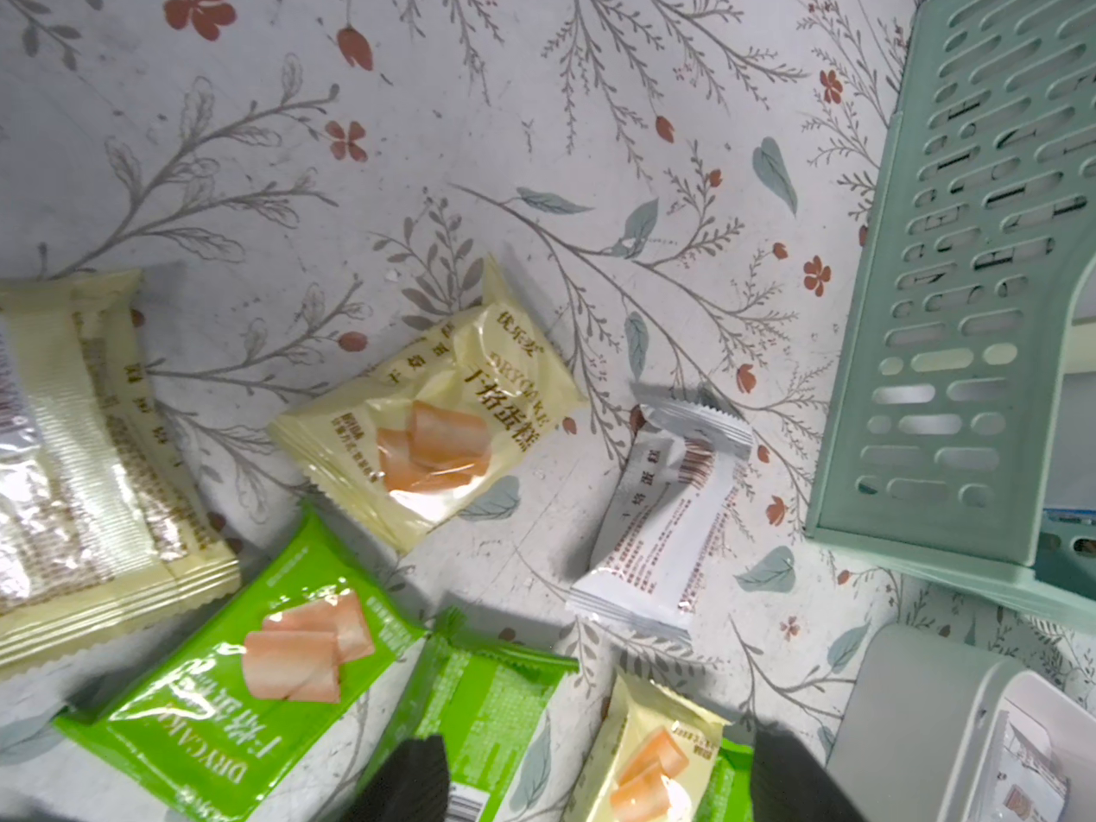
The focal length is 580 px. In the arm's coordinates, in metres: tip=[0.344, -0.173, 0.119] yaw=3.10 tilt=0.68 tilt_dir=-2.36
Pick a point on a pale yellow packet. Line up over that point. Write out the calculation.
Pale yellow packet: pixel (638, 806)
Going straight down, the gripper lands at: (440, 617)
Gap right in the picture: about 0.066 m
Gap up in the picture: about -0.068 m
Picture right, in the arm's axes = (cos(yaw), sin(yaw)) = (cos(3.10), sin(3.10)) = (-0.999, 0.042)
Picture up, in the arm's axes = (-sin(yaw), cos(yaw)) = (-0.042, -0.999)
Move = gap right * picture right + gap up * picture up = 0.066 * (-0.999, 0.042) + (-0.068) * (-0.042, -0.999) = (-0.063, 0.071) m
New position = tip + move = (0.344, -0.173) + (-0.063, 0.071) = (0.281, -0.102) m
Length of the move = sqrt((-0.063)^2 + 0.071^2) = 0.095 m
Already lined up (within 0.02 m)? 0.095 >= 0.02, so no
